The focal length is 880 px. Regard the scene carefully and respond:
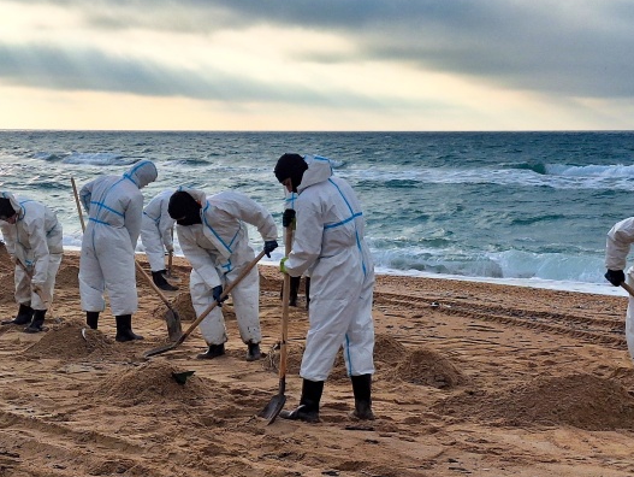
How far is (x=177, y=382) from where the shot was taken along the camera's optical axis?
578 centimetres

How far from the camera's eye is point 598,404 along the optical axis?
5.59m

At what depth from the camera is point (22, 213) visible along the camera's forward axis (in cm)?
803

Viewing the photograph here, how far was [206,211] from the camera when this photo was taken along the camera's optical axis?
282 inches

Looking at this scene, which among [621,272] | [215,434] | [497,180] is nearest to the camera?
[215,434]

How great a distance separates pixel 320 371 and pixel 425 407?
917 mm

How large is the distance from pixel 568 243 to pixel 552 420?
12.0 m

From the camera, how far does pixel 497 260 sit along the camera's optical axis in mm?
14283

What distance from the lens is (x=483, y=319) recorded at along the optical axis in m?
9.48

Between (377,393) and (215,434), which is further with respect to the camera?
(377,393)

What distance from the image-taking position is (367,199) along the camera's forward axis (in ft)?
84.8

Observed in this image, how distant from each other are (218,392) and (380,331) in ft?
10.3

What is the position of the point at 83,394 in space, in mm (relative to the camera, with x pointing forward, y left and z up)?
(5816, 1550, -1035)

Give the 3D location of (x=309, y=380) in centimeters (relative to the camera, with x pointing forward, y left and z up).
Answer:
(533, 4, -85)

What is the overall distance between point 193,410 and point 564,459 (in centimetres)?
222

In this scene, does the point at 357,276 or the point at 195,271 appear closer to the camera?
the point at 357,276

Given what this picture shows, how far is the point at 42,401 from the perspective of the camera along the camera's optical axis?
5641 millimetres

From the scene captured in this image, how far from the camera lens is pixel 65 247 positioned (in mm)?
16653

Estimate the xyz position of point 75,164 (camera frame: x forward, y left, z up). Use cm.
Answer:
(4618, 1278, 391)

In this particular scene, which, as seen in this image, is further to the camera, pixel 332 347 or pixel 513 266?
pixel 513 266

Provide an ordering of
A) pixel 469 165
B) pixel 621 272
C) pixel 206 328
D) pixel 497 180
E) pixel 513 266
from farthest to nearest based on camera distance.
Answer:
pixel 469 165 → pixel 497 180 → pixel 513 266 → pixel 206 328 → pixel 621 272

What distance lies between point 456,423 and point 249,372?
1.87 m

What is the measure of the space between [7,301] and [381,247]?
8.22 meters
